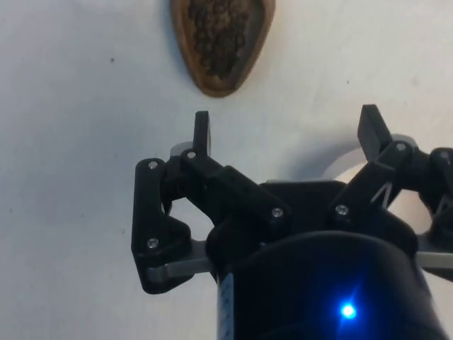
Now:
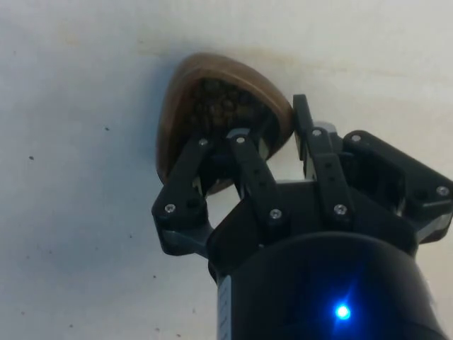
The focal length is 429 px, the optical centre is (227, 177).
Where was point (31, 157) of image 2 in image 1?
[112, 60]
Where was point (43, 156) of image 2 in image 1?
[122, 60]
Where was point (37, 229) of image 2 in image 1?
[107, 130]
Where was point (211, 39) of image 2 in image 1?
out of view
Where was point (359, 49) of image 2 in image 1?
out of view
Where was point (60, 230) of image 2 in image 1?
[127, 133]
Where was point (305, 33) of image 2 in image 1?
out of view
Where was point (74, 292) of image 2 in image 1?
[130, 196]
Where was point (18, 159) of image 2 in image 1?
[101, 60]
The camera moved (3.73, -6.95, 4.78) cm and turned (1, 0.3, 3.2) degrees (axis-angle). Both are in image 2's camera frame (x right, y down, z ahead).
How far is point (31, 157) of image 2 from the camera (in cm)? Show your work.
In image 1: (112, 60)
Lens distortion: small
Corrected for the turn = (112, 60) rotated by (-1, -0.3, -3.2) degrees = (104, 74)
Shift in y = 74 - 157 = -83 px
Pixels from centre = 74 - 177 = -103 px
Depth = (focal length * move down - pixels from centre * move ahead) / shift = (429 * (-6.95) - (-103) * 4.78) / (-83) = (-2981.55 - (-492.34)) / (-83) = -2489.21 / (-83) = 30.0 cm
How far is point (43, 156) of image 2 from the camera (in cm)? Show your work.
In image 1: (122, 60)
Lens distortion: small
Corrected for the turn = (122, 60) rotated by (-1, -0.3, -3.2) degrees = (114, 74)
Shift in y = 74 - 156 = -82 px
Pixels from centre = 74 - 177 = -103 px
Depth = (focal length * move down - pixels from centre * move ahead) / shift = (429 * (-6.95) - (-103) * 4.78) / (-82) = (-2981.55 - (-492.34)) / (-82) = -2489.21 / (-82) = 30.4 cm
